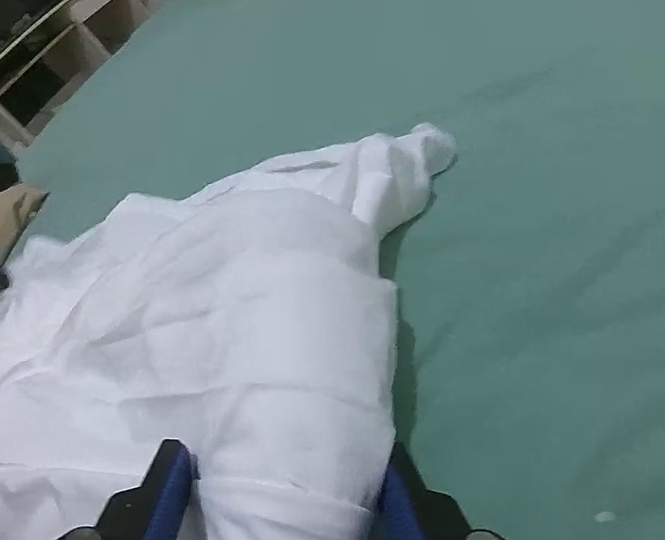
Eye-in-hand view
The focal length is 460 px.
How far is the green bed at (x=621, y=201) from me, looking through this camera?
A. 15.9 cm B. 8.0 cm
A
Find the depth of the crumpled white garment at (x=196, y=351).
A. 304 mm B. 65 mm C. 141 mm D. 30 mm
C
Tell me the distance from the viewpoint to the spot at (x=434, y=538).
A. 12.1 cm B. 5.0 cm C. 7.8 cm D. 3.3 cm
C
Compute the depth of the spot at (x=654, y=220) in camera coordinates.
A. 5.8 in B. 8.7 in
A
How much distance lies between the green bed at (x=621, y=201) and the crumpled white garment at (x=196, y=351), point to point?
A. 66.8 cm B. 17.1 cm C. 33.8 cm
B
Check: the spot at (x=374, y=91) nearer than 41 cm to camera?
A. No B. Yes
B
